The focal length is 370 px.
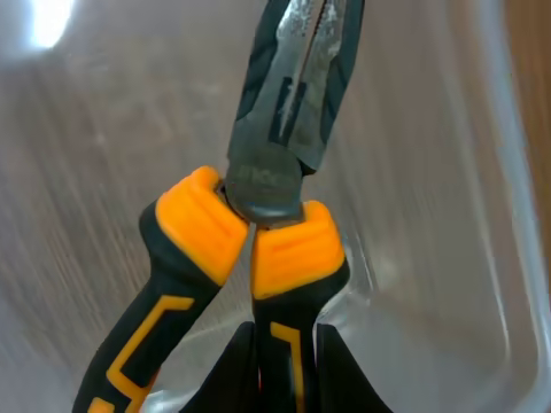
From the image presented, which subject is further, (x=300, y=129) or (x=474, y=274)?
(x=474, y=274)

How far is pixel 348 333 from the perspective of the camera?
219mm

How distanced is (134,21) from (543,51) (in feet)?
0.862

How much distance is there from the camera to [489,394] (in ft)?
0.870

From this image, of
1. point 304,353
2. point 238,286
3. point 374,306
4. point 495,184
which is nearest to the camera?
point 304,353

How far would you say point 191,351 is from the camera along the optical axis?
186 mm

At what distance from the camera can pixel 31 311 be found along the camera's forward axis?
0.536 ft

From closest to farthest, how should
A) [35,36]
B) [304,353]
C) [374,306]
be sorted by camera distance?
[304,353]
[35,36]
[374,306]

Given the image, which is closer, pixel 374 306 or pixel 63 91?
pixel 63 91

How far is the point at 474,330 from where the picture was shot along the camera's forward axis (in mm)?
253

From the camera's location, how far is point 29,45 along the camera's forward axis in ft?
0.502

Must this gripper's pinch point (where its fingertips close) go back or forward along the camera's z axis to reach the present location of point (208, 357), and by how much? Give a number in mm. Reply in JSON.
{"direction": "forward", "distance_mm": 94}

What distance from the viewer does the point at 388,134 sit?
0.703 feet

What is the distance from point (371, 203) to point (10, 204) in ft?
0.575

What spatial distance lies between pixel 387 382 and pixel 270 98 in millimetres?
219

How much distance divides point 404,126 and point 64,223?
184mm

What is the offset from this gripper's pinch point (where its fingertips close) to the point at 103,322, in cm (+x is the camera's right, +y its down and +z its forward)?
(-8.2, 1.9, 7.9)

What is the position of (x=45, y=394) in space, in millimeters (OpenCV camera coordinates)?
(-103, 84, 168)

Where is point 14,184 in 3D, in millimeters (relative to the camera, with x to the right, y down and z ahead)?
(-108, -9, 157)

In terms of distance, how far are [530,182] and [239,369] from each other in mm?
273

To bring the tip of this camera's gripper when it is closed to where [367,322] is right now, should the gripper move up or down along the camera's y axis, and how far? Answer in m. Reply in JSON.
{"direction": "down", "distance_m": 0.036}

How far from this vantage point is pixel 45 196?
0.527 ft

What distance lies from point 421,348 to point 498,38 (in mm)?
208

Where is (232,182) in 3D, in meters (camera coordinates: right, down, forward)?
(-0.009, -0.005, 0.075)

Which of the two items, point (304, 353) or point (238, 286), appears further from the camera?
point (238, 286)

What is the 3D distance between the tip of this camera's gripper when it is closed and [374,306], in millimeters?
143

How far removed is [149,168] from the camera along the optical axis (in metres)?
0.173
